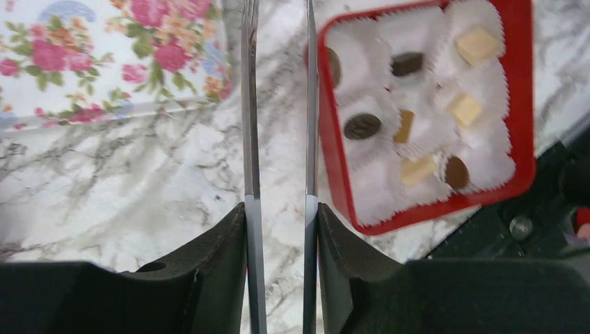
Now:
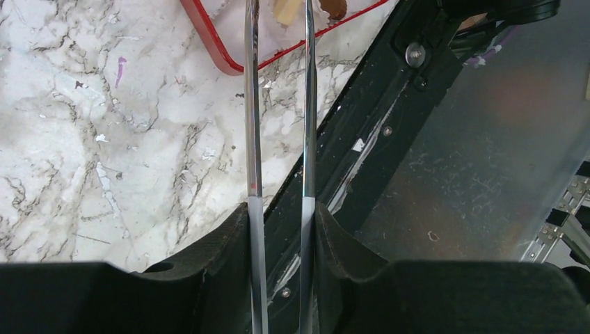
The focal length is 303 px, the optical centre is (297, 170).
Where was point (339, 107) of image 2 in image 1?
[430, 258]
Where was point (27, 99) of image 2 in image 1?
[176, 201]
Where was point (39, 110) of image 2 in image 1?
[181, 211]
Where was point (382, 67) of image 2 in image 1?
[483, 230]
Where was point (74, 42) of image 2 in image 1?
[226, 165]
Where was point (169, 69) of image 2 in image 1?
[292, 199]
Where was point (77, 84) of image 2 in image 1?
[216, 197]
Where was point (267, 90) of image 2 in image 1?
hidden
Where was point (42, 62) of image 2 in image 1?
[198, 176]
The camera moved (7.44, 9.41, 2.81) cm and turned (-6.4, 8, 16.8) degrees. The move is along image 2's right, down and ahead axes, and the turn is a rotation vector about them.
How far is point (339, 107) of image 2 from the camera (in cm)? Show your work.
Same point in image 1: (430, 258)
Lens distortion: small
Without the rotation = (430, 258) rotated by (6.4, -8, -16.8) degrees = (394, 186)
Disparity in y = 186 − 107 = 79 px
Pixels from centre = 186 − 170 = 16 px
Depth = (focal length × move down − pixels from centre × move ahead) ÷ disparity = (303 × 9.41 − 16 × 2.81) ÷ 79 = (2851.23 − 44.96) ÷ 79 = 2806.27 ÷ 79 = 35.5 cm
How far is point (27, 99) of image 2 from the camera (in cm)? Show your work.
Same point in image 1: (176, 201)
Lens distortion: small
Without the rotation = (176, 201) rotated by (6.4, -8, -16.8) degrees = (136, 210)
Disparity in y = 210 − 99 = 111 px
Pixels from centre = 210 − 170 = 40 px
Depth = (focal length × move down − pixels from centre × move ahead) ÷ disparity = (303 × 9.41 − 40 × 2.81) ÷ 111 = (2851.23 − 112.4) ÷ 111 = 2738.83 ÷ 111 = 24.7 cm
